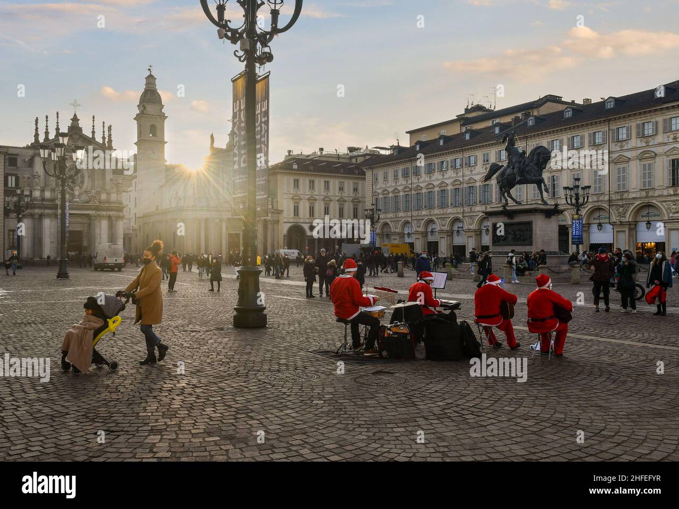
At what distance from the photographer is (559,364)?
27.8 ft

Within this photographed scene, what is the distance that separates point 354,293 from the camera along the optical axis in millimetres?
8960

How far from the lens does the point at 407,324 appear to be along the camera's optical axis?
957cm

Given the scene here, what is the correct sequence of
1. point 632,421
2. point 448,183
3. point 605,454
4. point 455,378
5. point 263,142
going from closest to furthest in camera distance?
point 605,454 → point 632,421 → point 455,378 → point 263,142 → point 448,183

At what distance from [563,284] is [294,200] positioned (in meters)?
56.0

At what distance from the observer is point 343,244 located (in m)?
61.6

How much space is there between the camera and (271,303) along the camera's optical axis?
18038 millimetres

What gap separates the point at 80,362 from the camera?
7.69m

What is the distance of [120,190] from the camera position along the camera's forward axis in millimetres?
73467

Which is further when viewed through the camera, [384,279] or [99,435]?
[384,279]

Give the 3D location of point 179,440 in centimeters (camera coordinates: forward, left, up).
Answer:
(511, 142, -165)

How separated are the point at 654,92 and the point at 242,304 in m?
47.5

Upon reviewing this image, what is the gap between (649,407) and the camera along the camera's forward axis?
242 inches

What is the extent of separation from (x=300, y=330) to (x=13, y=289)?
1867 cm

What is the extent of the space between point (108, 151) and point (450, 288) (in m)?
63.8

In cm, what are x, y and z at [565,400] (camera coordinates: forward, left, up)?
(643, -253, -163)

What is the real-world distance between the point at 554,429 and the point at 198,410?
11.7 feet

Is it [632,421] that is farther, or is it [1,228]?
[1,228]

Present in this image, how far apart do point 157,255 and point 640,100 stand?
164ft

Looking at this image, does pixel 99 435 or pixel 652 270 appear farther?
pixel 652 270

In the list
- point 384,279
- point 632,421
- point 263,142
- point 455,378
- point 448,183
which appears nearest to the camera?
point 632,421

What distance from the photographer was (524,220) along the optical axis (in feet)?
95.1
